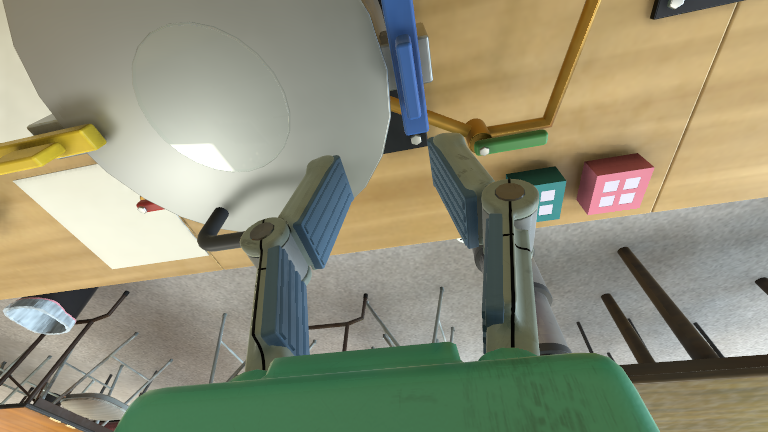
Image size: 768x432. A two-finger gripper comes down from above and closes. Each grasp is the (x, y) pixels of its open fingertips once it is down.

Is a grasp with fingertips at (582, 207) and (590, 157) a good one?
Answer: Yes

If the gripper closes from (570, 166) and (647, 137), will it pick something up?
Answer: No

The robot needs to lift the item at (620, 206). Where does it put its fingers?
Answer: [[575, 206], [614, 153]]

